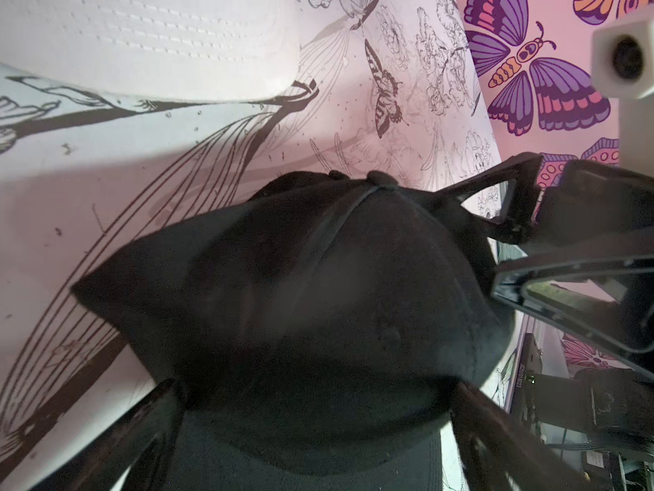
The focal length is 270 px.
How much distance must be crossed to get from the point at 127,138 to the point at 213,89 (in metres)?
0.044

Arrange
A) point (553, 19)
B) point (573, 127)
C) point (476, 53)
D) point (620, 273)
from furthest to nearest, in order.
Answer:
point (476, 53) > point (573, 127) > point (553, 19) > point (620, 273)

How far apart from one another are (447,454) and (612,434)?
24.6cm

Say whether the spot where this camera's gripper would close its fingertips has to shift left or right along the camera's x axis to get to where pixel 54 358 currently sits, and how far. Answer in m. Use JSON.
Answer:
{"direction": "left", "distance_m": 0.094}

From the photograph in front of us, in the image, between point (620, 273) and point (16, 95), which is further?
point (620, 273)

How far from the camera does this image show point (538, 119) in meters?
0.528

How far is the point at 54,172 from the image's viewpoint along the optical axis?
0.101m

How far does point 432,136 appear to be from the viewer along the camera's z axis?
34.2cm

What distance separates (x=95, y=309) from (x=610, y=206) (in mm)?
259

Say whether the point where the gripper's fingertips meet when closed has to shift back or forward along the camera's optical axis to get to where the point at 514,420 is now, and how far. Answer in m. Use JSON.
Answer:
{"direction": "back", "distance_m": 0.018}

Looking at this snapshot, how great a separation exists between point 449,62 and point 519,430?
48.0 centimetres

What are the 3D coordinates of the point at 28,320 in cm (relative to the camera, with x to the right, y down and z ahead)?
(-10.4, 2.4, 9.2)

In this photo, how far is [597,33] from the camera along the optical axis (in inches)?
5.68

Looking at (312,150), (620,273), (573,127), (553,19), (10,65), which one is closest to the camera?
(10,65)

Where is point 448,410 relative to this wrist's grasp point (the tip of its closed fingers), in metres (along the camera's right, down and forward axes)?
(0.045, 0.004, 0.001)

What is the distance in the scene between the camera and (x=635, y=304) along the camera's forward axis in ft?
0.412

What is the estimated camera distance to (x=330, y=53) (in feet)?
0.736

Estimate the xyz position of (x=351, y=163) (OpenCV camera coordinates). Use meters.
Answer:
(0.019, -0.063, 0.225)

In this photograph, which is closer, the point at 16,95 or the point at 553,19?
the point at 16,95

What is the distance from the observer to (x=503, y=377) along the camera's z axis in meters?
0.398

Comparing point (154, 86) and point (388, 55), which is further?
point (388, 55)

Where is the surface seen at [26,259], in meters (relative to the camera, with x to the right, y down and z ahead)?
(-0.106, 0.005, 0.093)

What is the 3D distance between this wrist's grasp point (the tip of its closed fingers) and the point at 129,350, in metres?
0.080

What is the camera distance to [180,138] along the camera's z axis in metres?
0.135

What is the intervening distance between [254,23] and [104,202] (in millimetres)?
114

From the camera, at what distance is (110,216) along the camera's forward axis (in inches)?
4.38

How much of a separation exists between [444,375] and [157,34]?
167mm
